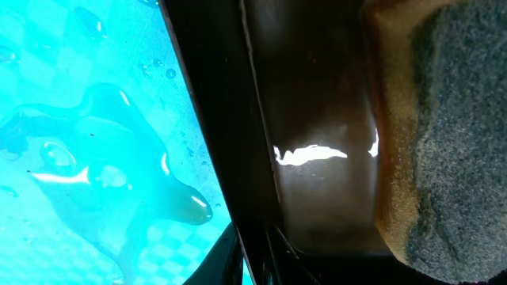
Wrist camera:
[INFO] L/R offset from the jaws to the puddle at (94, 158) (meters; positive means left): 0.076
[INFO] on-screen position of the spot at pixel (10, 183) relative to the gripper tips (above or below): above
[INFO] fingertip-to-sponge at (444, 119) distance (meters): 0.077
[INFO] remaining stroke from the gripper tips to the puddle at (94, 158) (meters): 0.037
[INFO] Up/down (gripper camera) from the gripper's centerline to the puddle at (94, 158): up
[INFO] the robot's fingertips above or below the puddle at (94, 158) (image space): below
